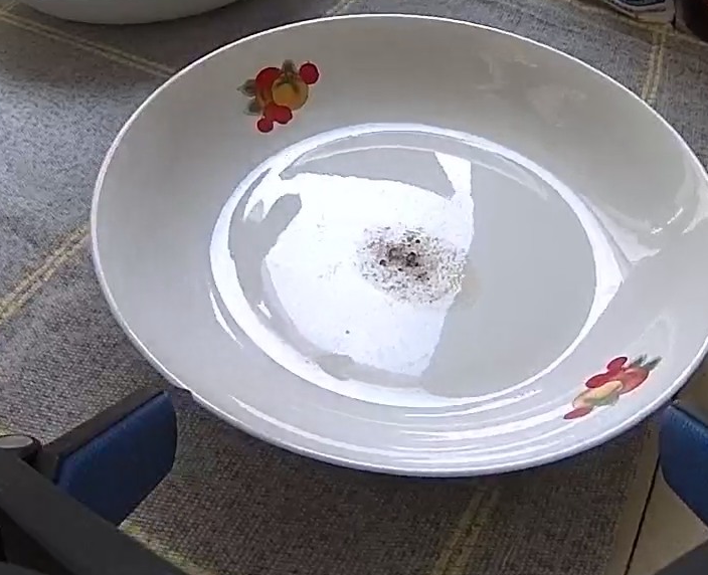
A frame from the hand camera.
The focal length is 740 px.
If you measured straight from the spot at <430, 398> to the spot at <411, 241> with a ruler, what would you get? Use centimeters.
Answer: 5.6 centimeters
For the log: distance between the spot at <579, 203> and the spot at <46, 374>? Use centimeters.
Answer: 17.1 centimeters
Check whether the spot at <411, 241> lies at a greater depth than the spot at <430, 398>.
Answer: yes
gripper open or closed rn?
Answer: It's open, with the fingers wide apart.
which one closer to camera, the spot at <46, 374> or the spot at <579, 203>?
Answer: the spot at <46, 374>
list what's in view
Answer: A white dish with fruit decorations and dark specks in the middle, a grey cloth with yellowish lines, part of another white dish, a dark object at the top right edge, and two gripper fingers with blue pads.
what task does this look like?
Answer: probably picking up or moving a dish
